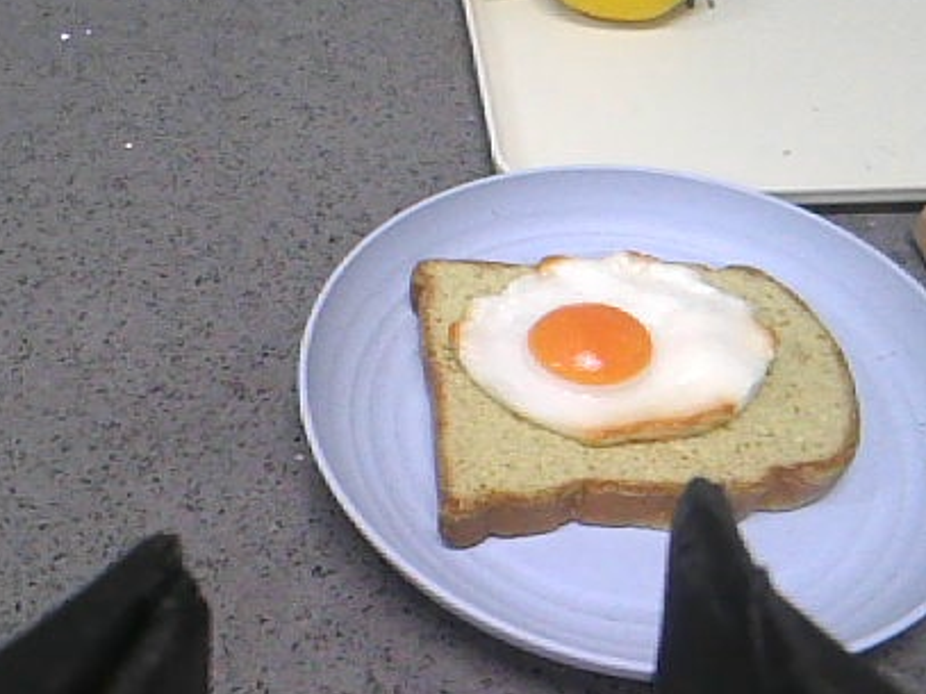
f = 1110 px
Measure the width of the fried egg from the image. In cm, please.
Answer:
10.6 cm
